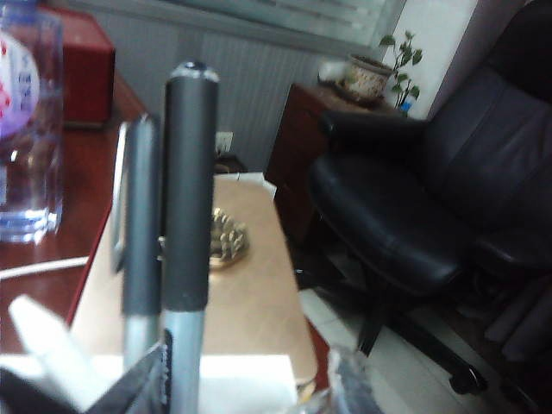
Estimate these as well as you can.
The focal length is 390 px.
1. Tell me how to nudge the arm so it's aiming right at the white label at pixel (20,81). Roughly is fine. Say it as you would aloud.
left fifteen centimetres and up three centimetres
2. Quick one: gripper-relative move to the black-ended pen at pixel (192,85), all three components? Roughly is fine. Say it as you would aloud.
left one centimetre, up six centimetres and forward two centimetres
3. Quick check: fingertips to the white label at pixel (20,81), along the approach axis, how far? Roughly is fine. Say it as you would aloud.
seventeen centimetres
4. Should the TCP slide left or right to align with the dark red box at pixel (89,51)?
left
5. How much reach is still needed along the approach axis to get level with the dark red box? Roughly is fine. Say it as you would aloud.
thirty-six centimetres
